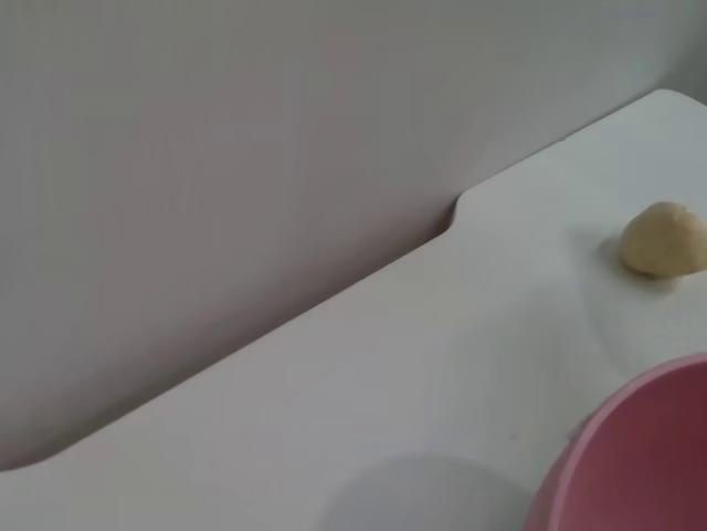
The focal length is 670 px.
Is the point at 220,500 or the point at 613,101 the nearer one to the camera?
the point at 220,500

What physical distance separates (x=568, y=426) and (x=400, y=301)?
0.12 metres

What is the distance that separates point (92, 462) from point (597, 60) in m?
0.49

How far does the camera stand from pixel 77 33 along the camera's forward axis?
0.23 m

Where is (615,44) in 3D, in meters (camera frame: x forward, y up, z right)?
(0.578, 0.190, 0.229)

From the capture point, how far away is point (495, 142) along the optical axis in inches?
20.52

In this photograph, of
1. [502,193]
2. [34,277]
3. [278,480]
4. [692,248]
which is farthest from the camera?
[502,193]

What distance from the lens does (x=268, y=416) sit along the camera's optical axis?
354 millimetres

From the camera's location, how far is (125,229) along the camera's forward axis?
0.968 ft

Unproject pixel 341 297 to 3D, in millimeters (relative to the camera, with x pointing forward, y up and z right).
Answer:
(429, -18, -3)

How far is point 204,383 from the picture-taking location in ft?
1.19

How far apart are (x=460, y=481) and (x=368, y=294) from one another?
13.5 centimetres

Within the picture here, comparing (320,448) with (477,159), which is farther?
(477,159)

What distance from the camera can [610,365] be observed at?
0.42 metres

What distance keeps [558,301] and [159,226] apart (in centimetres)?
27.9

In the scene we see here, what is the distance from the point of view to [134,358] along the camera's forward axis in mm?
357

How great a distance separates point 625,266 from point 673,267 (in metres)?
0.03

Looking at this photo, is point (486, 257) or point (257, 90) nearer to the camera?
point (257, 90)

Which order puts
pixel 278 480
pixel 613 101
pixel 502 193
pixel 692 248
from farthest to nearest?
1. pixel 613 101
2. pixel 502 193
3. pixel 692 248
4. pixel 278 480

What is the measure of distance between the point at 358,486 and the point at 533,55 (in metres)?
0.32

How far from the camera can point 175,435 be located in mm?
337

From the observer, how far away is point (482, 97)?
0.46 meters

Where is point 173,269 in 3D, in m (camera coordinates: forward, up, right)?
(0.336, -0.001, -0.086)
